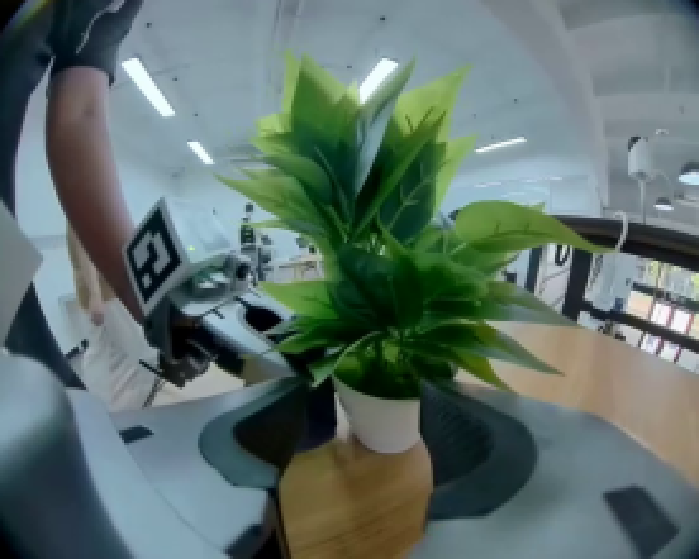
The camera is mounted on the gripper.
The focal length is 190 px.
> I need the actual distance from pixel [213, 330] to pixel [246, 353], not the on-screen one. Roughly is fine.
3 cm
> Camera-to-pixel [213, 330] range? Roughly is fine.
13 cm
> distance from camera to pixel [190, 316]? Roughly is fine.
12 cm
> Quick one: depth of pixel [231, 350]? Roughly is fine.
13 cm
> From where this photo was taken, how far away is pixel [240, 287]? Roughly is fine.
19 cm
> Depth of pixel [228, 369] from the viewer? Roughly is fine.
14 cm
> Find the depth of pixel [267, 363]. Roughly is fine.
13 cm
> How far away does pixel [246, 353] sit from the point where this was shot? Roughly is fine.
13 cm
